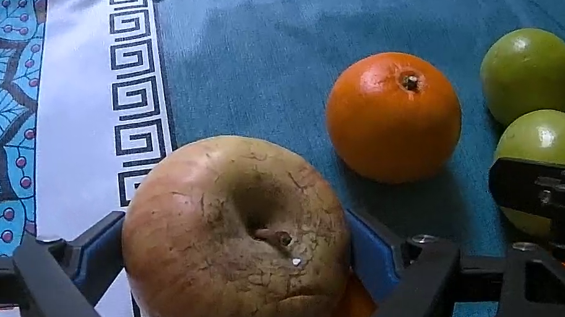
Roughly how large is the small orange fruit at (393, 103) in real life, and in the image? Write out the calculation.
Actual span ≈ 5.4 cm
Edge pixels: (393, 52), (393, 183)
Apparent span = 183 - 52 = 131 px
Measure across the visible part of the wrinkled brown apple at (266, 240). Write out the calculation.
Actual span ≈ 6.2 cm
Edge pixels: (122, 240), (348, 240)
Apparent span = 348 - 122 = 226 px
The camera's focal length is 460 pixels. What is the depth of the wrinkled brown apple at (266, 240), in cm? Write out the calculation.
Depth = focal length × actual span / apparent span = 460 × 6.2 / 226 = 12.6 cm
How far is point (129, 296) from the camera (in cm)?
16.3
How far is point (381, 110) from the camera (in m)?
0.17
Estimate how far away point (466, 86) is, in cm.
22.7
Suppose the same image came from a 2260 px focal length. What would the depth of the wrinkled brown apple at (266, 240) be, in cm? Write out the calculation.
Depth = focal length × actual span / apparent span = 2260 × 6.2 / 226 = 62.0 cm
